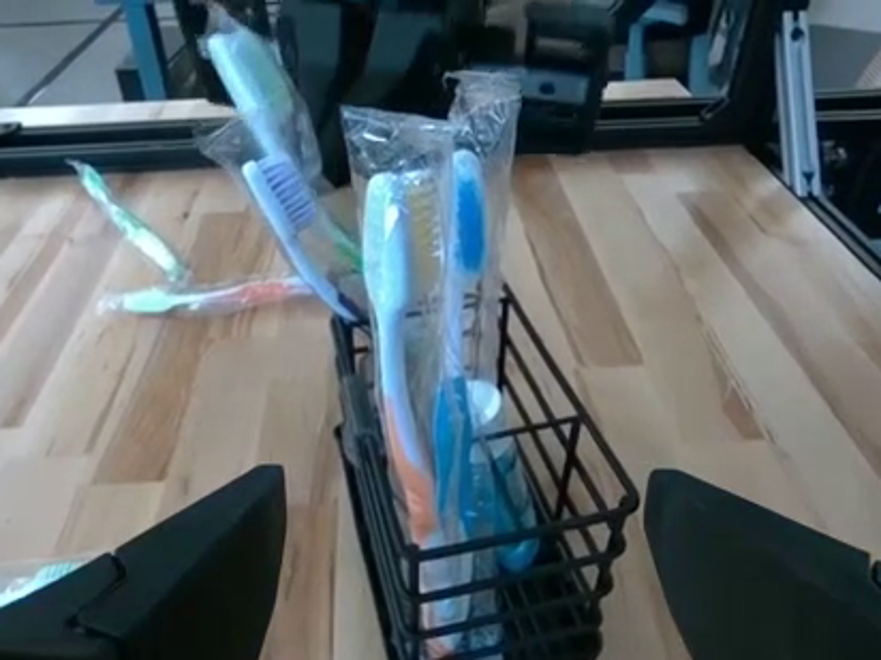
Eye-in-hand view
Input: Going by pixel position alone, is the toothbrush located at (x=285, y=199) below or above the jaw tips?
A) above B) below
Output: A) above
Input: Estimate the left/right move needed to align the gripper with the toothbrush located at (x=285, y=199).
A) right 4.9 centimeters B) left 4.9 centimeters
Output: B) left 4.9 centimeters
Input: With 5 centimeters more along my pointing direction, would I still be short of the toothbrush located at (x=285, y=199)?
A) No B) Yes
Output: B) Yes
